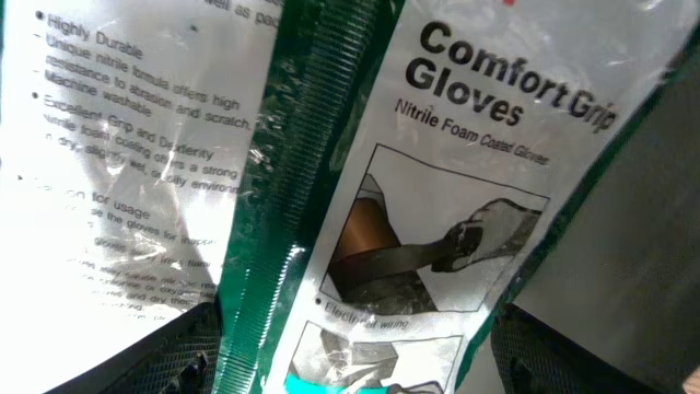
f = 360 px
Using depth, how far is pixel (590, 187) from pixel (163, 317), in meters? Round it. Best guess: 0.13 meters.
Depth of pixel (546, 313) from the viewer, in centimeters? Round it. Maybe 11 centimeters.
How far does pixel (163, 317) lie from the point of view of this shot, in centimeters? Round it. The camera is 10 centimeters from pixel (163, 317).
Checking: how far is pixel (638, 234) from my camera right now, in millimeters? Roughly 106 millimeters.
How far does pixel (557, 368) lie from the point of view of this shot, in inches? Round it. About 3 inches from the camera.
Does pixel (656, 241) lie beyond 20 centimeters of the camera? No.
